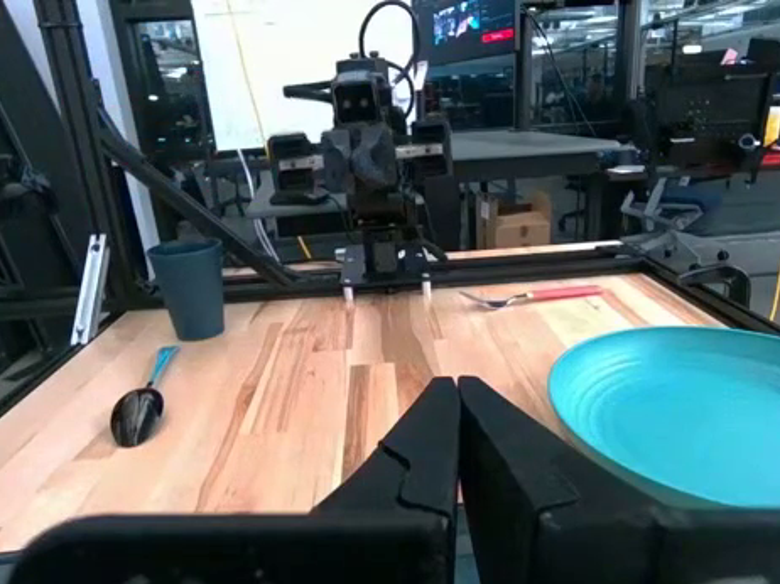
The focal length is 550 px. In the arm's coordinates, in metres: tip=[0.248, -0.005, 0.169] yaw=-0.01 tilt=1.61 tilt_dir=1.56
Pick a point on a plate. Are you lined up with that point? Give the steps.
Plate: pixel (738, 419)
Where the gripper would land if lowered vertically: below the picture
Gap right in the picture ≈ 0.240 m
Gap up in the picture ≈ 0.281 m
Picture right, in the arm's axes = (cos(yaw), sin(yaw)) = (cos(-0.01), sin(-0.01)) = (1.000, -0.010)
Picture up, in the arm's axes = (-sin(yaw), cos(yaw)) = (0.010, 1.000)
Move = gap right × picture right + gap up × picture up = 0.240 × (1.000, -0.010) + 0.281 × (0.010, 1.000) = (0.243, 0.279) m
New position = tip + move = (0.248, -0.005) + (0.243, 0.279) = (0.491, 0.274) m
Length of the move = √(0.243² + 0.279²) = 0.370 m
Lined up (within 0.02 m)? 0.370 ≥ 0.02, so no
